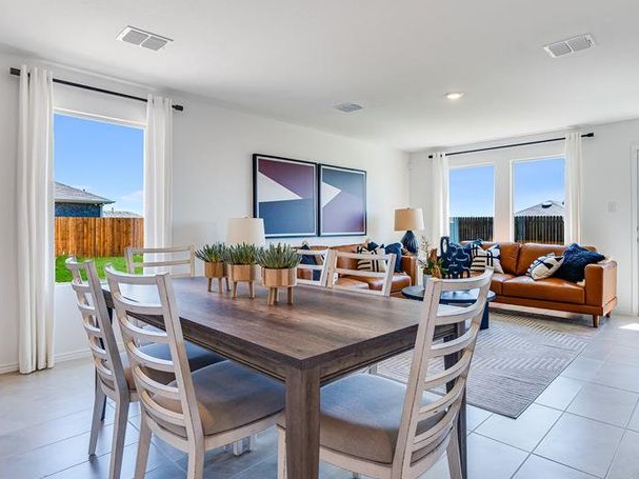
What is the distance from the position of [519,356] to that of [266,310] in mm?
2587

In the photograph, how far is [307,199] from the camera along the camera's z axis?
17.7ft

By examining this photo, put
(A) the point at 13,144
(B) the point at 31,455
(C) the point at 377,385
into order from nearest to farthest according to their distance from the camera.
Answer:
(C) the point at 377,385 → (B) the point at 31,455 → (A) the point at 13,144

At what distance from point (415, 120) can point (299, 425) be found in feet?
14.7

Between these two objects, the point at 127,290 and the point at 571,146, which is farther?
the point at 571,146

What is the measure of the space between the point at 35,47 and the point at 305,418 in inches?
133

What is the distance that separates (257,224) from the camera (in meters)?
4.14

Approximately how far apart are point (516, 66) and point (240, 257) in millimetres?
2755

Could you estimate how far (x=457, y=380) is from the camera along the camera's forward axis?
1.36m

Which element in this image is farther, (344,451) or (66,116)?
(66,116)

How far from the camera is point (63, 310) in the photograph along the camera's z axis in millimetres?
3531

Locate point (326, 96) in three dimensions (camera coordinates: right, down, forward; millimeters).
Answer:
(86, -1434, 4065)

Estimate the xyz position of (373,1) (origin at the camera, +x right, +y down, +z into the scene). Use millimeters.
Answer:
(313, -1364, 2300)

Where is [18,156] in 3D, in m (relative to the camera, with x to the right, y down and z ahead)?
(-2.25, -0.63, 3.23)

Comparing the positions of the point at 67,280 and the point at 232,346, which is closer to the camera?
the point at 232,346

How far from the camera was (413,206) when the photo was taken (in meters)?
7.10

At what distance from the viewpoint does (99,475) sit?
1.93m

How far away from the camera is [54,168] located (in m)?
3.43

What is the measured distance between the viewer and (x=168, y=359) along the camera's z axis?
206 cm

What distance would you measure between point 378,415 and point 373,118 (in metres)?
4.10

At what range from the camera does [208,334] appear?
4.73 ft

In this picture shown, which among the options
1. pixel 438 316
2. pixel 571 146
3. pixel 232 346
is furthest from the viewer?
pixel 571 146

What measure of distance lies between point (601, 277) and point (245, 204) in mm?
3955
